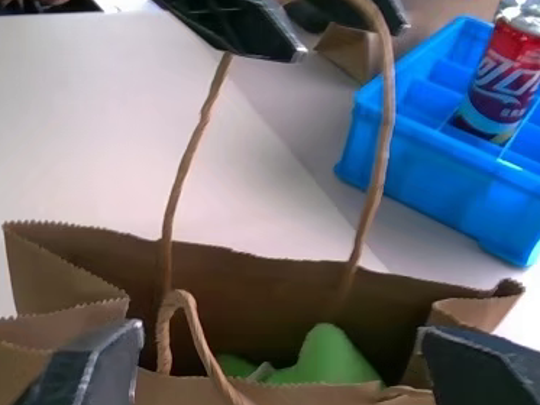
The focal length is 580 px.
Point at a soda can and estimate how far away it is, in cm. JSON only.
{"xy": [526, 41], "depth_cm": 50.4}
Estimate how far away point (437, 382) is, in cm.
9.8
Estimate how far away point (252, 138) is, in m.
0.562
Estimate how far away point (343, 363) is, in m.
0.234
